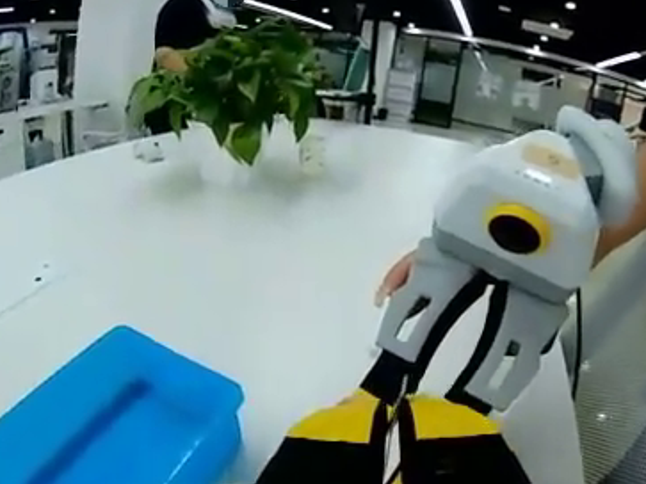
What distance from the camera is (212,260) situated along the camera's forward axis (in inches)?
18.40

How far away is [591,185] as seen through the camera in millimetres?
128

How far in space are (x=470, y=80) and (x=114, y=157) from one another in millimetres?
5602

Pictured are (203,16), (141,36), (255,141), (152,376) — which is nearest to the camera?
(152,376)

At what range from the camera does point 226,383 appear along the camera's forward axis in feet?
0.73

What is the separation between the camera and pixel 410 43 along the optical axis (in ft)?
17.13

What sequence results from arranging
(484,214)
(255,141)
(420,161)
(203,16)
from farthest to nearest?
(203,16) > (420,161) > (255,141) > (484,214)

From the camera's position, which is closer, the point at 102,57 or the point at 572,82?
the point at 102,57

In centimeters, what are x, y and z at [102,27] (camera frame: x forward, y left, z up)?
(242.5, 198.7, 175.5)

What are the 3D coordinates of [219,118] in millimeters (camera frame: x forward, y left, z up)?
(618, 186, 212)

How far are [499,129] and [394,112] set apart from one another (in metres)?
1.70

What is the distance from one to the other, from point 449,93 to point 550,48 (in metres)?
1.90

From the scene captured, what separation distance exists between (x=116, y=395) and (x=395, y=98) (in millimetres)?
5950

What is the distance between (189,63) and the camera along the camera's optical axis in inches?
26.93

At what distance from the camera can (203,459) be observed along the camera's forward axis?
18.8cm

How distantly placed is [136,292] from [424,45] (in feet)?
19.62

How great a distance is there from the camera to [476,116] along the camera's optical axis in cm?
531.9

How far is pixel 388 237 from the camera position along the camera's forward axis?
0.57 meters

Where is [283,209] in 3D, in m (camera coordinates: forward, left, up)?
(0.657, 0.069, 0.057)

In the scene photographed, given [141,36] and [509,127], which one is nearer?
[141,36]

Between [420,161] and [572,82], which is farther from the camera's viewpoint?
[572,82]

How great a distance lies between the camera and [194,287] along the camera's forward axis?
1.343ft

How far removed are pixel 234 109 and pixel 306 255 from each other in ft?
1.04
